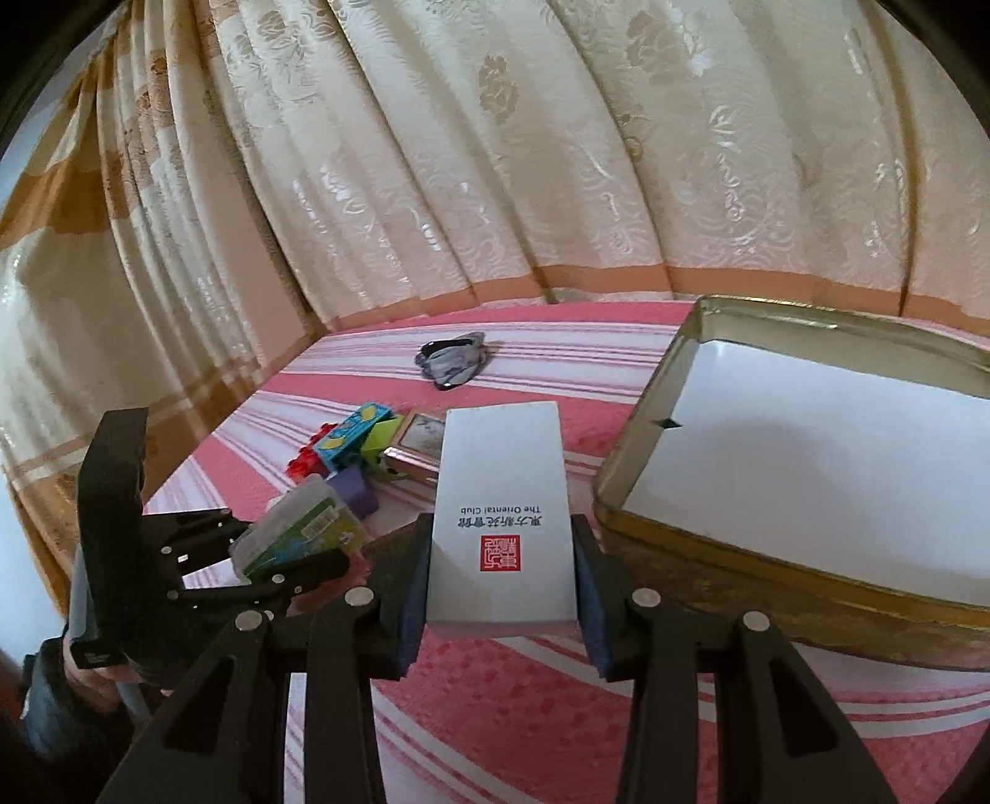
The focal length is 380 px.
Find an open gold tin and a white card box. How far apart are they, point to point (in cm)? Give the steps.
Open gold tin: at (643, 446), depth ≈ 17.8 cm
White card box: at (501, 513), depth ≈ 10.8 cm
Difference in the image plane ≈ 7.2 cm
Depth difference = 17.8 - 10.8 = 7.0 cm
Total distance = sqrt(difference in the image plane^2 + depth difference^2) = sqrt(7.2^2 + 7.0^2) = 10.0 cm
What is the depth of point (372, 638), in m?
0.069
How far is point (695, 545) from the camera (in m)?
0.107
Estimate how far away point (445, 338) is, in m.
0.454
